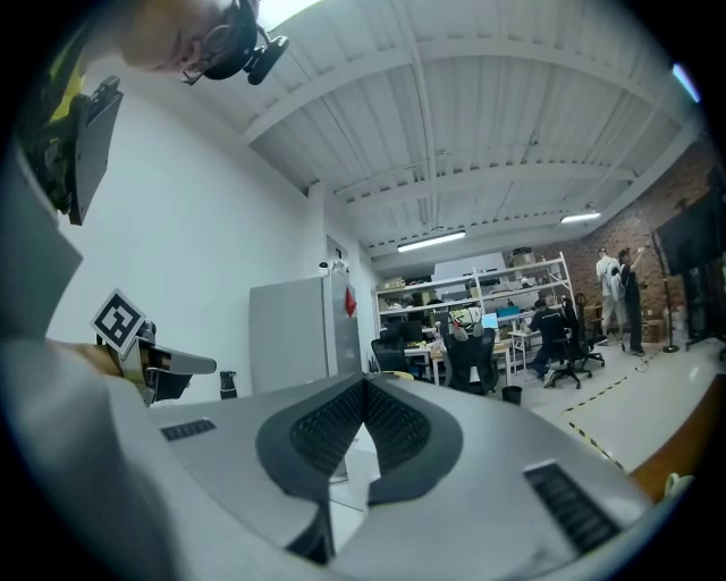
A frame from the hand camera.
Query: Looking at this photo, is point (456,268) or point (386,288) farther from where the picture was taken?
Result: Point (456,268)
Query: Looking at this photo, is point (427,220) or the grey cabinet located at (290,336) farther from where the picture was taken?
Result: Point (427,220)
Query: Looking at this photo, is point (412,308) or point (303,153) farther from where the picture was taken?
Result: Point (412,308)
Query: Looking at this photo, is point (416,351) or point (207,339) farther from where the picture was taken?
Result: Point (416,351)
